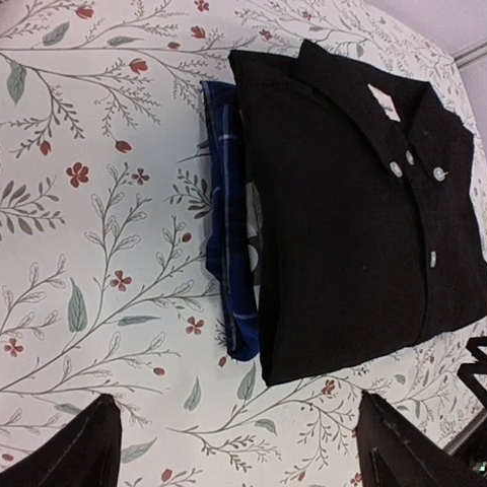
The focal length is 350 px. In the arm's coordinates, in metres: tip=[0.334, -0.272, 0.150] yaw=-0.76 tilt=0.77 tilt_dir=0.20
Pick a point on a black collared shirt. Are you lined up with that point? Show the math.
Black collared shirt: at (375, 268)
Spot straight below the gripper: (135, 346)
Gap right in the picture ≈ 0.122 m
Gap up in the picture ≈ 0.050 m
Picture right, in the arm's axes = (cos(yaw), sin(yaw)) = (cos(-0.76), sin(-0.76)) = (0.725, -0.689)
Picture up, in the arm's axes = (-sin(yaw), cos(yaw)) = (0.689, 0.725)
Move = gap right × picture right + gap up × picture up = 0.122 × (0.725, -0.689) + 0.050 × (0.689, 0.725) = (0.123, -0.048) m
Target = tip + move = (0.334, -0.272) + (0.123, -0.048) = (0.457, -0.320) m
Distance to move = √(0.123² + (-0.048)²) = 0.132 m
Lined up (within 0.02 m)? 0.132 ≥ 0.02, so no
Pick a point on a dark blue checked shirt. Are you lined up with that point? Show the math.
Dark blue checked shirt: at (226, 251)
Spot straight below the gripper: (135, 346)
Gap right in the picture ≈ 0.058 m
Gap up in the picture ≈ 0.066 m
Picture right, in the arm's axes = (cos(yaw), sin(yaw)) = (cos(-0.76), sin(-0.76)) = (0.725, -0.689)
Picture up, in the arm's axes = (-sin(yaw), cos(yaw)) = (0.689, 0.725)
Move = gap right × picture right + gap up × picture up = 0.058 × (0.725, -0.689) + 0.066 × (0.689, 0.725) = (0.088, 0.008) m
Target = tip + move = (0.334, -0.272) + (0.088, 0.008) = (0.422, -0.264) m
Distance to move = √(0.088² + 0.008²) = 0.088 m
Lined up (within 0.02 m)? 0.088 ≥ 0.02, so no
